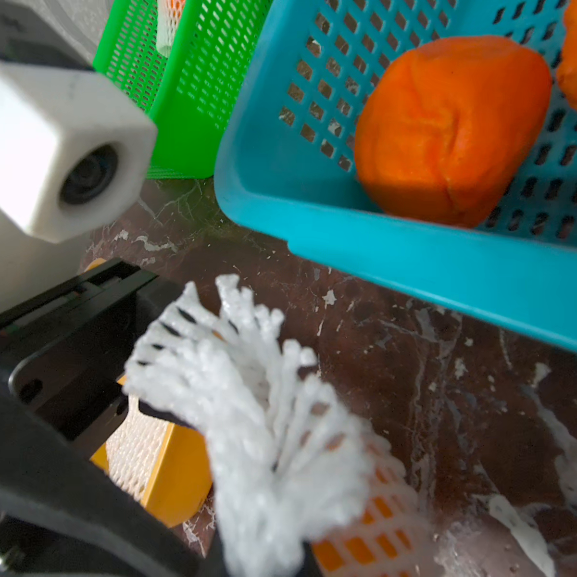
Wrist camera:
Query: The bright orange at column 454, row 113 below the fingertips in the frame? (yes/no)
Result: no
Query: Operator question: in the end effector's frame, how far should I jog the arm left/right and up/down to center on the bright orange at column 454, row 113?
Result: right by 7.0 cm, up by 8.9 cm
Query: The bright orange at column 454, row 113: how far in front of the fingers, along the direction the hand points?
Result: approx. 6.9 cm
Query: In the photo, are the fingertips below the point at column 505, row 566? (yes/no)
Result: no
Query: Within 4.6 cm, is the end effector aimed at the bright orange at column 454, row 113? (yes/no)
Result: no
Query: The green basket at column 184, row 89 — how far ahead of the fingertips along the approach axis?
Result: approx. 24.1 cm
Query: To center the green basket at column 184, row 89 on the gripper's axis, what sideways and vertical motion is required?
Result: left by 6.0 cm, up by 10.6 cm
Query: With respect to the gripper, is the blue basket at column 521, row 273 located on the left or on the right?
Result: right
